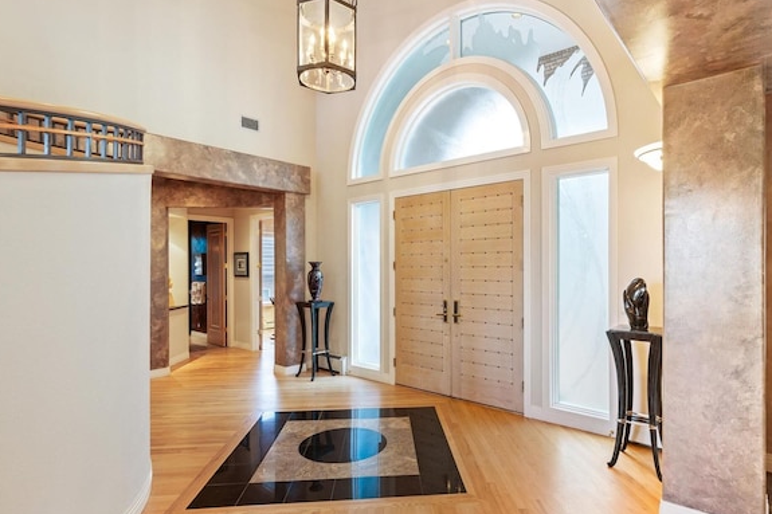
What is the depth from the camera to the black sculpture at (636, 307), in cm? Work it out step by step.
Opposite edges: (636, 277), (636, 330)
True size across the line of sight ≈ 38.3 cm
Apparent size = 330 − 277 = 53 px
Focal length ≈ 420 px
Distance = focal length × true size ÷ apparent size = 420 × 38.3 ÷ 53 = 303.5 cm
